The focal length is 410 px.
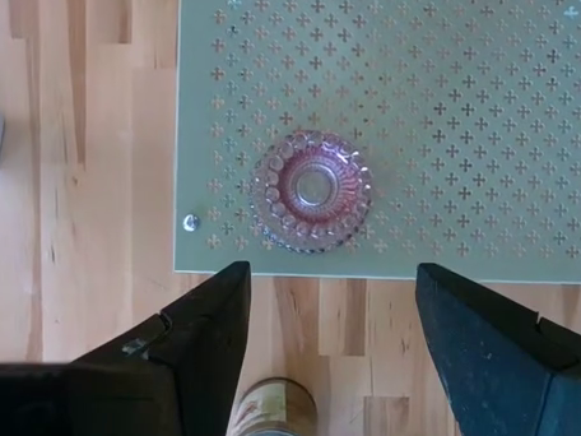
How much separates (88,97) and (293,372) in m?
0.328

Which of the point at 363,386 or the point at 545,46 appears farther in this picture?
the point at 363,386

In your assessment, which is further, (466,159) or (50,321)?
(50,321)

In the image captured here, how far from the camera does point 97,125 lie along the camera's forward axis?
39.3 centimetres

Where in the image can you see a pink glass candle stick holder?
[311, 190]

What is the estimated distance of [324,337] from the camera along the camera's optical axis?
1.299 ft

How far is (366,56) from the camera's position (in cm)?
23.6

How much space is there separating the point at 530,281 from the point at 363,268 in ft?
0.323

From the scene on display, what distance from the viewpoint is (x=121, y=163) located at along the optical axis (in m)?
0.394

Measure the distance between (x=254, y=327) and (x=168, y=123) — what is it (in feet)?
0.690

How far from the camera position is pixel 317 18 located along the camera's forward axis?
0.236 metres

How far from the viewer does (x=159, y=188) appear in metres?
0.394

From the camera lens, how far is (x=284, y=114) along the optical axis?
0.781 ft

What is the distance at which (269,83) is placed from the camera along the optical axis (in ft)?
0.779

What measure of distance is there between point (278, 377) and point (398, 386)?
116mm

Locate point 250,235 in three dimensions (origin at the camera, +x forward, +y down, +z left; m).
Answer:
(0.239, 0.010, 0.023)

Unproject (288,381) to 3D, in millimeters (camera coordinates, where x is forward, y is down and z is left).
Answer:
(398, 158, 2)
